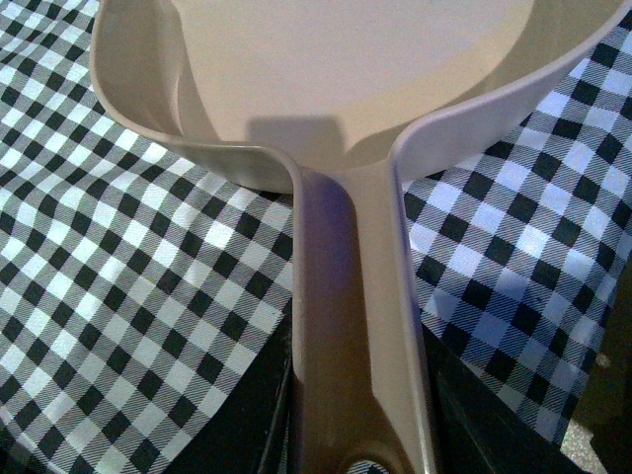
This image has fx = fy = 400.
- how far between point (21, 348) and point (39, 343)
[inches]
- It comes to 0.4 in.
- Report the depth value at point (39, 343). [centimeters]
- 19.0 cm from the camera.
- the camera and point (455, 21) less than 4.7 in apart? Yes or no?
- No.
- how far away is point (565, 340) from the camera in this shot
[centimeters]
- Maybe 16.1 cm.
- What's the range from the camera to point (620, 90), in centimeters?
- Approximately 17.1 cm.
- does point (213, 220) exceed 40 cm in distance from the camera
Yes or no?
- No.
